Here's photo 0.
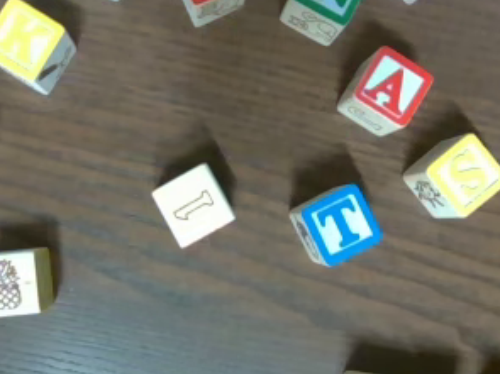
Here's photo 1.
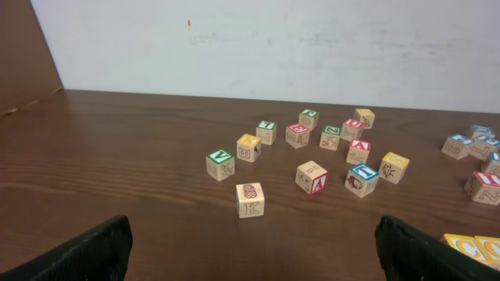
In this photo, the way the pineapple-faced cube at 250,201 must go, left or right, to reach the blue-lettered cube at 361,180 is right.
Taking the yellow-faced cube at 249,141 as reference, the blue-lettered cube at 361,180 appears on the right side in the photo.
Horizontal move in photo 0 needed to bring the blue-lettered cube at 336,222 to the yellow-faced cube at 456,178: right.
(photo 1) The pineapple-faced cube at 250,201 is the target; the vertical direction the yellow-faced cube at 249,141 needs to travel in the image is down.
